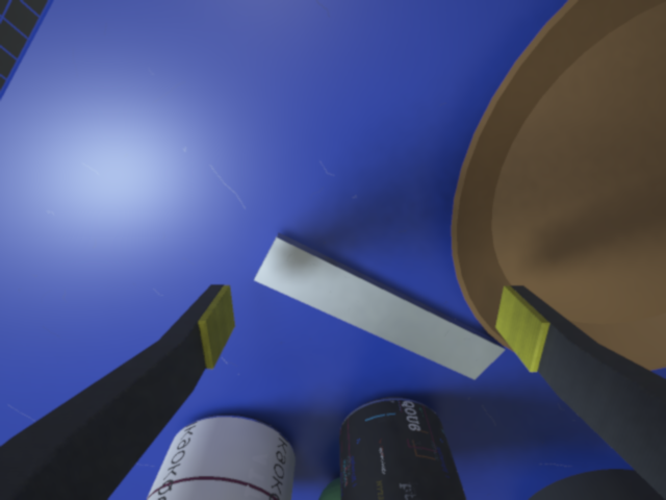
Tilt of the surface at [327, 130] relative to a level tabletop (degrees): 0
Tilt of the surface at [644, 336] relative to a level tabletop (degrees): 33
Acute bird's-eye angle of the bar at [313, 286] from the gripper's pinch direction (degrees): 30
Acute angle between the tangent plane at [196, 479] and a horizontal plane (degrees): 90
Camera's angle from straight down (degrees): 26
